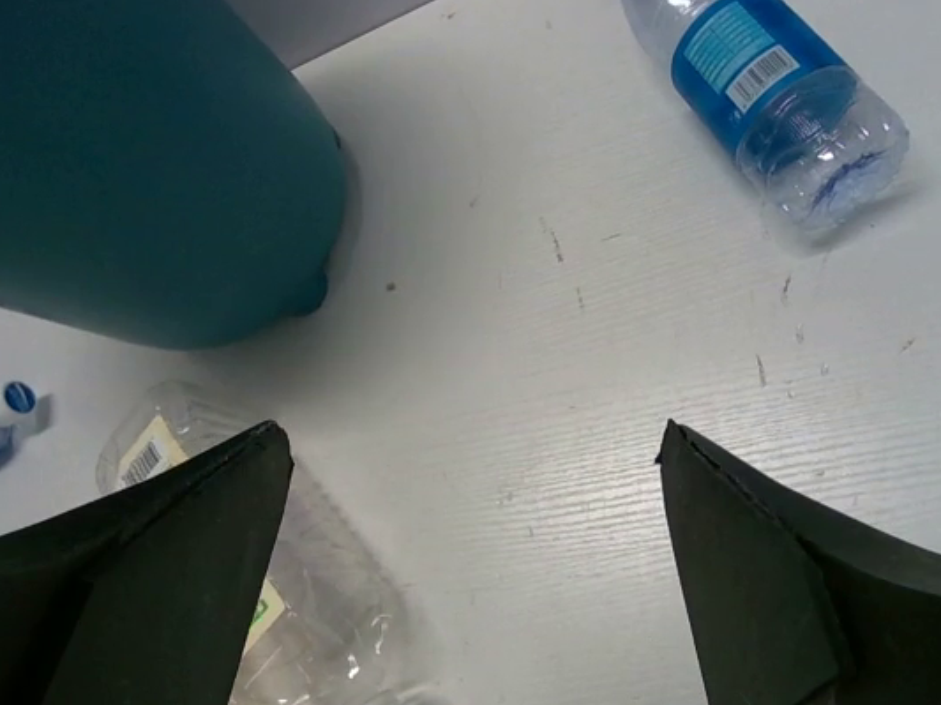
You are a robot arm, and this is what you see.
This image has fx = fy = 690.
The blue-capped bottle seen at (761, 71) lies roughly 9.8in from the fingertips.
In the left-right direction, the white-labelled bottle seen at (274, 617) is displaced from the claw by 5.1in left.
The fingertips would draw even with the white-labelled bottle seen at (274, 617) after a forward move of 2.3in.
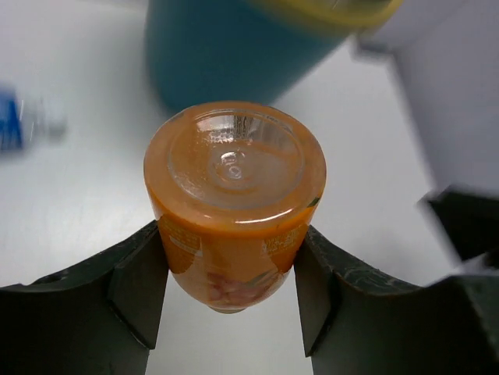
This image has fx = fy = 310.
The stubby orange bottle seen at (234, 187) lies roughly 2.4in from the fingertips.
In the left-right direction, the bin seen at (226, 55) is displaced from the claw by 0.5in left.
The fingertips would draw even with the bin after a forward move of 8.6in.
